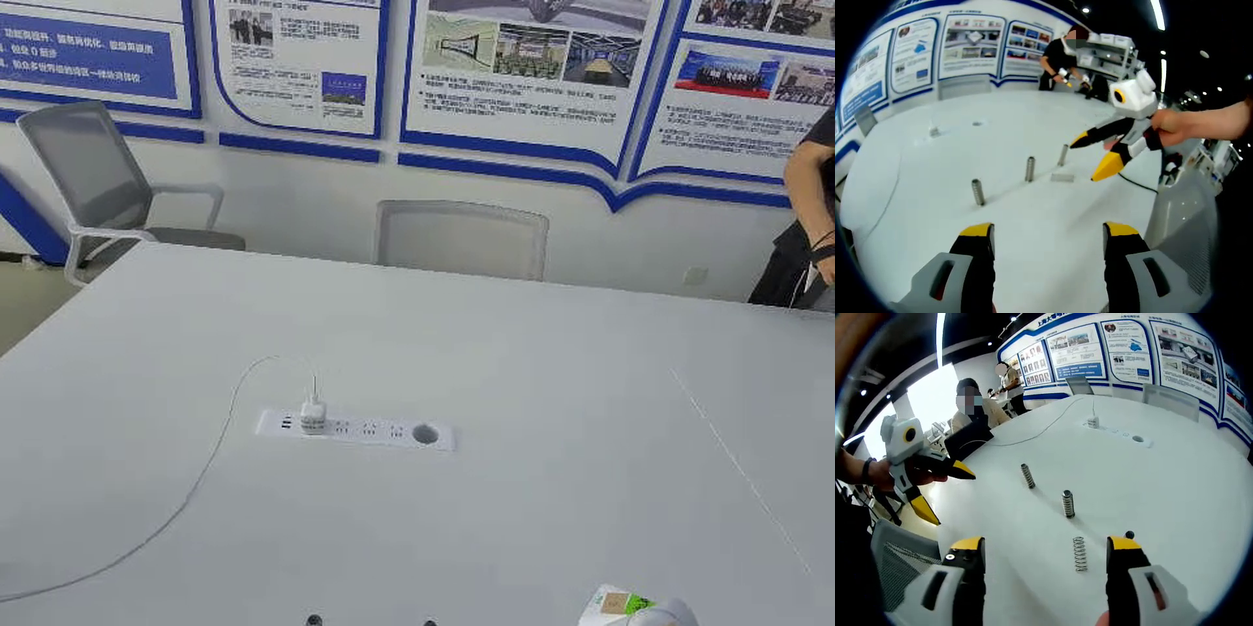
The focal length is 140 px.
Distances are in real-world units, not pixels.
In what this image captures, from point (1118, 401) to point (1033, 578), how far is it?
0.95 metres

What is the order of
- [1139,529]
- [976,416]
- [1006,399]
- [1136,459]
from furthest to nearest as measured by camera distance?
1. [1006,399]
2. [976,416]
3. [1136,459]
4. [1139,529]

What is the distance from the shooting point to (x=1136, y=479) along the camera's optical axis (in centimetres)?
24.5

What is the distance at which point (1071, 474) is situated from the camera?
302 millimetres

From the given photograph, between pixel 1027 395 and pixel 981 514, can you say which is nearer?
pixel 981 514

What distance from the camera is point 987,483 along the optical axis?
346mm

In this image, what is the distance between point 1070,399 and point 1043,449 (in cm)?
69.3

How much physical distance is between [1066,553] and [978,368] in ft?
16.60

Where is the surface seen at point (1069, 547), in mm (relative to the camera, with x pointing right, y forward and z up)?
(33, 181, -107)

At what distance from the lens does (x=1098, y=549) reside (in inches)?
6.63

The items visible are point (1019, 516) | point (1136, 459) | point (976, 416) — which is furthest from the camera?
point (976, 416)

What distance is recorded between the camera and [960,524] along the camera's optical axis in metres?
0.25

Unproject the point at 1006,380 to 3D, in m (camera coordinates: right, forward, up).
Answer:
(-0.709, 1.940, 1.649)

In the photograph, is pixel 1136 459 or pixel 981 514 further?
pixel 1136 459

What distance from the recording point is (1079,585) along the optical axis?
0.439ft

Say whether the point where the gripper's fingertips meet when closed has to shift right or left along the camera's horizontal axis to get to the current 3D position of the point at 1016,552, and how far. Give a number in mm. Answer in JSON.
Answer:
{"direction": "left", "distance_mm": 51}

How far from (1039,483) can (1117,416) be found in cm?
47.0

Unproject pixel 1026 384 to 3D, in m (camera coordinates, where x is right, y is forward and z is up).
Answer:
(-0.542, 3.116, 2.445)

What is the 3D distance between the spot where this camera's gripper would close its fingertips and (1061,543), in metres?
0.08

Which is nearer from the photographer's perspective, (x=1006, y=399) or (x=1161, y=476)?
(x=1161, y=476)

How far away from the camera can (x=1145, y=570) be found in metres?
0.07

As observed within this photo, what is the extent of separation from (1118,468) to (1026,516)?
0.22 meters

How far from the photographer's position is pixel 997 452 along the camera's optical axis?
0.47 meters

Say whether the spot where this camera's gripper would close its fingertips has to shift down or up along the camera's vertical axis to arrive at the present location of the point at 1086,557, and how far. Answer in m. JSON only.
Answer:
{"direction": "down", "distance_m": 0.055}

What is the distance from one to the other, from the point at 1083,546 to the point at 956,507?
31.7cm

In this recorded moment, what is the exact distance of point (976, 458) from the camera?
0.48 m

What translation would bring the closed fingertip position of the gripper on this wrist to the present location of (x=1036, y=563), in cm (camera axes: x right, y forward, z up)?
(-2.0, 4.6, -6.8)
